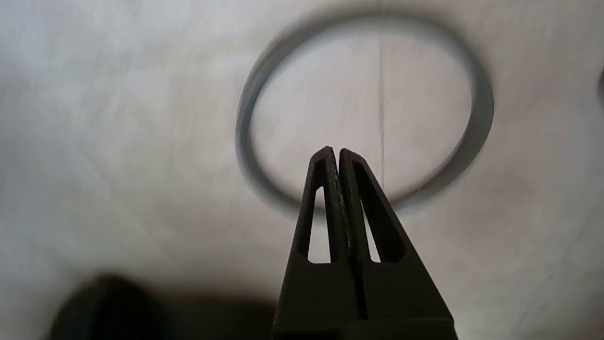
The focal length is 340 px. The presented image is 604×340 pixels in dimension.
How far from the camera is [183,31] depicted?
0.263 meters

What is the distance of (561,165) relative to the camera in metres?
0.394

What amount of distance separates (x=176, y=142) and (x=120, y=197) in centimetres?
11.5

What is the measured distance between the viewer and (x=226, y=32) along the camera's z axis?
0.265 m

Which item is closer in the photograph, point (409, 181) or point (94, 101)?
point (94, 101)

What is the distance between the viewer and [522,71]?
0.995ft

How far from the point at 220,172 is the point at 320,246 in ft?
0.703

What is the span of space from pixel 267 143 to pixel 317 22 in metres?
0.131

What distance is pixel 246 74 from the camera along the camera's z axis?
0.955ft

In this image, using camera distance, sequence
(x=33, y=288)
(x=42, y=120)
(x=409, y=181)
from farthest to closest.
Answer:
1. (x=33, y=288)
2. (x=409, y=181)
3. (x=42, y=120)

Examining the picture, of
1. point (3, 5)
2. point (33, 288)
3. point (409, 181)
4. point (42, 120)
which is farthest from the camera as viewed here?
point (33, 288)

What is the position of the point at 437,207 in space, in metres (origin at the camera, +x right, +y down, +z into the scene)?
(0.178, 0.050, 0.438)

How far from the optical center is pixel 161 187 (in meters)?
0.384

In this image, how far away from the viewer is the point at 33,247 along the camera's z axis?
0.449m

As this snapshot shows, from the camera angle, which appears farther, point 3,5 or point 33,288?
point 33,288

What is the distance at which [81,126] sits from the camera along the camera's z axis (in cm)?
32.1

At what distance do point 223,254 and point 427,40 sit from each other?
37.9 centimetres

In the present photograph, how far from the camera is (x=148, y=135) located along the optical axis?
332mm

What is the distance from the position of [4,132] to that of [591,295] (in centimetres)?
96.7

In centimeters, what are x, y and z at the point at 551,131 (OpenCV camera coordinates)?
(27.0, -4.1, 35.5)

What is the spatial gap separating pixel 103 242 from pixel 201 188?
0.178 metres

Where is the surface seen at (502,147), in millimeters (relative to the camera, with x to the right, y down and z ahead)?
(224, -25, 369)

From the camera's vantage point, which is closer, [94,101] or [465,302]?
[94,101]
